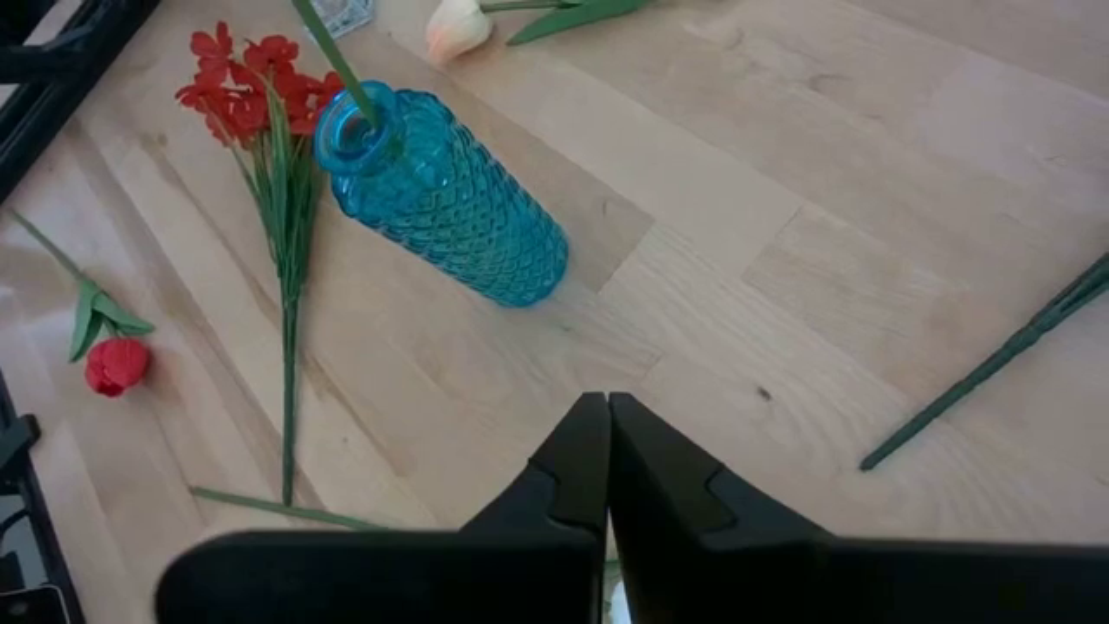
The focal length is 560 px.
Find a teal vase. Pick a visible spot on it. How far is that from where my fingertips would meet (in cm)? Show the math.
Where the fingertips would meet: at (612, 412), depth ≈ 10.9 cm
Teal vase: at (421, 182), depth ≈ 19.2 cm
Forward = object depth - fingertip depth = 19.2 - 10.9 = 8.3 cm
Right of the fingertips ≈ -5.7 cm
Down from the fingertips ≈ -6.4 cm
Distance = sqrt(forward^2 + right^2 + down^2) = sqrt(8.3^2 + (-5.7)^2 + (-6.4)^2) = 11.9 cm
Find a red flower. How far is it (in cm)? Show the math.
Position in the image: (116, 363)
Edge pixels: (117, 338), (117, 394)
Size in pixels = 394 - 338 = 56 px
Actual size ≈ 3.9 cm
Depth = focal length * actual size / size in pixels = 560 * 3.9 / 56 = 39.0 cm
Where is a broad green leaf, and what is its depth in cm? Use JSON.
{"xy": [90, 292], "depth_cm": 43.6}
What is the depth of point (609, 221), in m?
0.292
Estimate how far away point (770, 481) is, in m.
0.232
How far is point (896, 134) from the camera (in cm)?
24.9
